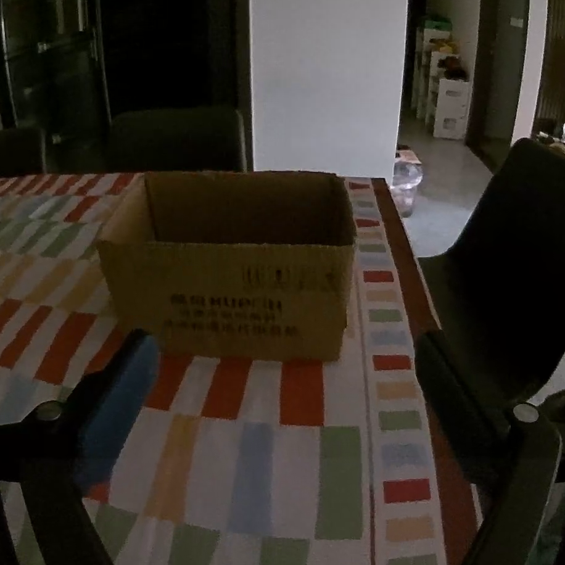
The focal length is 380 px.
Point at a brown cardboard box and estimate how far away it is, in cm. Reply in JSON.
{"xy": [218, 263], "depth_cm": 31.1}
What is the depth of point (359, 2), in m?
1.235
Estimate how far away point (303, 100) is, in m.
1.451
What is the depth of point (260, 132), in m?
1.530
